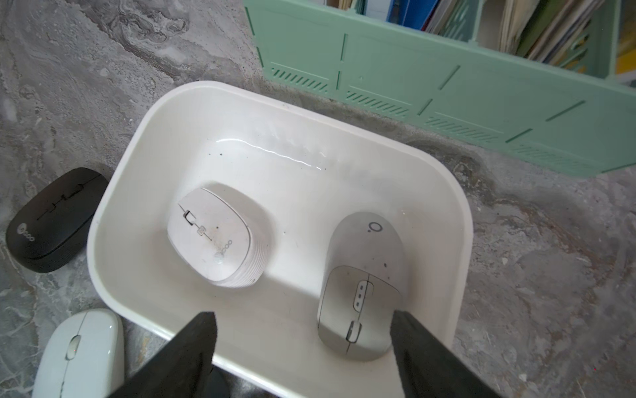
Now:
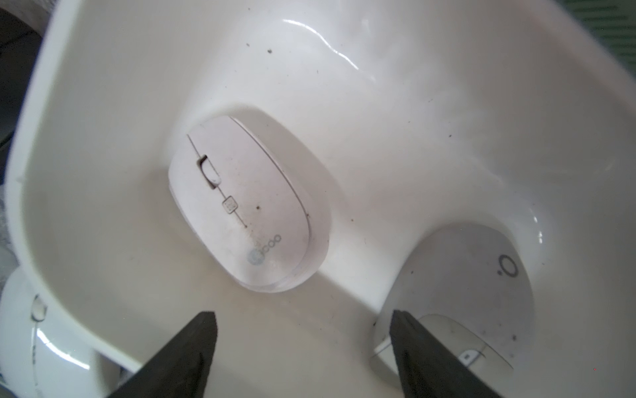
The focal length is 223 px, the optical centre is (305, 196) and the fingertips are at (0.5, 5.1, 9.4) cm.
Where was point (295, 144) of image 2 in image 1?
[242, 196]
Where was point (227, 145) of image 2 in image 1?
[199, 201]
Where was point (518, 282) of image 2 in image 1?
[382, 234]
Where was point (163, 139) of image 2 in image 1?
[164, 209]
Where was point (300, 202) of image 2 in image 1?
[241, 219]
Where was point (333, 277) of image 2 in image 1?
[281, 277]
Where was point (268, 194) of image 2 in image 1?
[222, 219]
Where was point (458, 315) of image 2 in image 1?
[349, 262]
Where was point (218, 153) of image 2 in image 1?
[194, 206]
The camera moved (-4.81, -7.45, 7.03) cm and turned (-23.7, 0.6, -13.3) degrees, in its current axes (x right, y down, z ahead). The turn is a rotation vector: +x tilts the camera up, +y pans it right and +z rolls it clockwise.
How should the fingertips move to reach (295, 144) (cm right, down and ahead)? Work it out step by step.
In image 1: (242, 196)
Lens distortion: small
Without the rotation = (242, 196) rotated by (23.7, -0.6, 13.3) degrees = (246, 81)
Disparity in y = 81 - 144 = -63 px
Pixels from centre = 81 - 196 = -115 px
Depth = (focal length · move down - pixels from centre · move ahead) / disparity = (223 · (-7.45) - (-115) · 7.03) / (-63) = (-1661.35 - (-808.45)) / (-63) = -852.9 / (-63) = 13.5 cm
Right of the camera ≈ -0.6 cm
Down from the camera ≈ -2.9 cm
Offset = (right, down, depth) - fingertips = (-0.6, -2.9, 13.5) - (0.5, 5.1, 9.4) = (-1.1, -8.0, 4.1) cm
Is that point where the fingertips would close? no
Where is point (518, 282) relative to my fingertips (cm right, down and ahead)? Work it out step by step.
In image 1: (382, 234)
Lens distortion: small
Without the rotation = (382, 234) rotated by (23.7, -0.6, 13.3) degrees = (379, 158)
Disparity in x = 379 - 518 = -139 px
Pixels from centre = 379 - 305 = 74 px
Depth = (focal length · move right - pixels from centre · move ahead) / disparity = (223 · (-4.81) - 74 · 7.03) / (-139) = (-1072.63 - 520.22) / (-139) = -1592.85 / (-139) = 11.5 cm
Right of the camera ≈ 11.1 cm
Down from the camera ≈ 4.1 cm
Offset = (right, down, depth) - fingertips = (11.1, 4.1, 11.5) - (0.5, 5.1, 9.4) = (10.6, -1.0, 2.1) cm
Is that point where the fingertips would close? no
